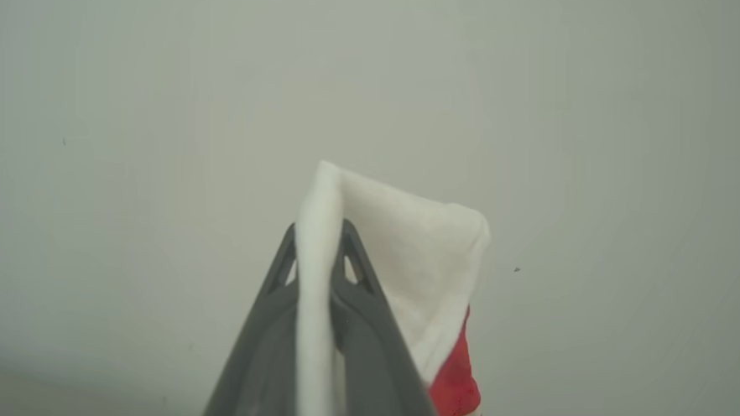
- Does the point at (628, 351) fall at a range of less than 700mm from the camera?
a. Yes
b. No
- a
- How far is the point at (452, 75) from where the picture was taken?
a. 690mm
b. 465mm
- b
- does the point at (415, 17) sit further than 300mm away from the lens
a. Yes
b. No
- a
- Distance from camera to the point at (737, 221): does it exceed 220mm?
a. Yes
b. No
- a
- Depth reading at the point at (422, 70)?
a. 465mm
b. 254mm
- a
